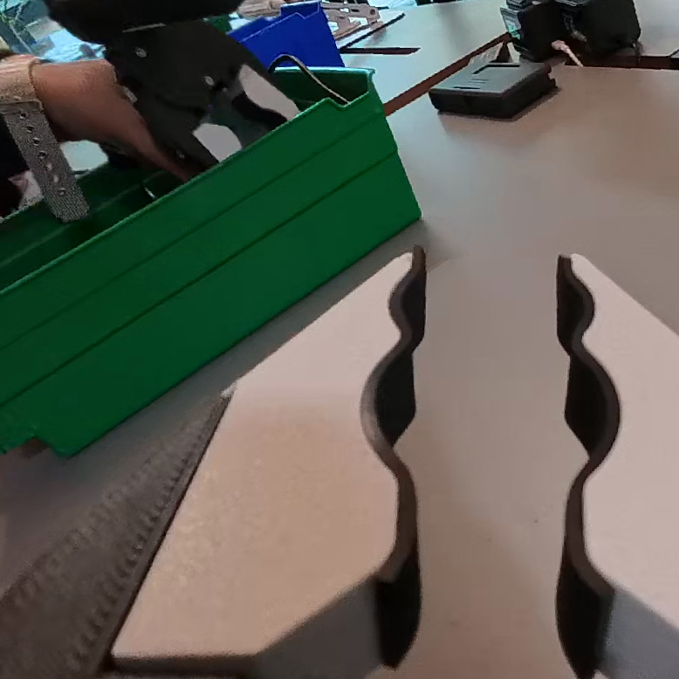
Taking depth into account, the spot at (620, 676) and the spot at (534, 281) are 297 millimetres apart.
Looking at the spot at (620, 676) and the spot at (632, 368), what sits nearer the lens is the spot at (620, 676).
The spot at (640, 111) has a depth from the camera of 447 millimetres.
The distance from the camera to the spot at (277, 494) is 83 millimetres.
